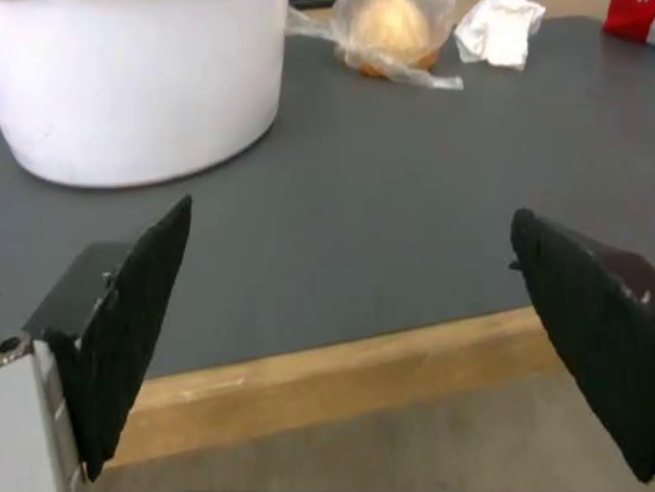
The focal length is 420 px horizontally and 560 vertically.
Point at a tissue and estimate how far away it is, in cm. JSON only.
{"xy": [491, 34], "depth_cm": 39.6}
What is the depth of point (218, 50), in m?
0.23
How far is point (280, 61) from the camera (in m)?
0.29
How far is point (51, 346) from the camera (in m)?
0.08
